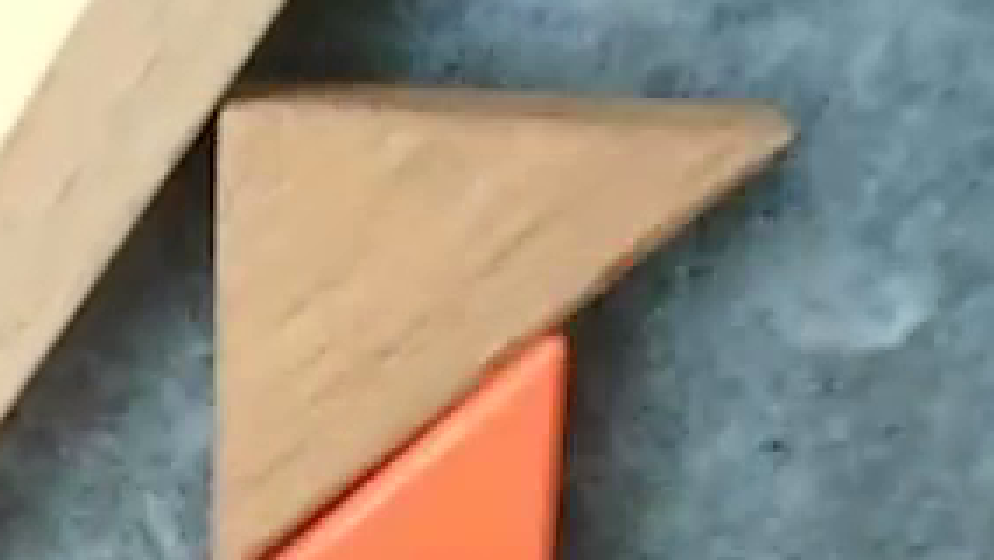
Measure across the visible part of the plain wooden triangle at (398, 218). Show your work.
True size ≈ 2.2 cm
Edge pixels: (297, 88), (508, 358)
Size in the image = sqrt((508 - 297)^2 + (358 - 88)^2) = 343 px
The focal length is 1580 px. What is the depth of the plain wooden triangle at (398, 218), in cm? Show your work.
Distance from the camera = focal length * true size / size in the image = 1580 * 2.2 / 343 = 10.1 cm
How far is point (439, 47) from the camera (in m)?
0.103
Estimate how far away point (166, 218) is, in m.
0.109
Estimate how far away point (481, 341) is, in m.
0.103
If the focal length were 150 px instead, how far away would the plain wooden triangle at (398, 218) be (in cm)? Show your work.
Distance from the camera = focal length * true size / size in the image = 150 * 2.2 / 343 = 1.0 cm
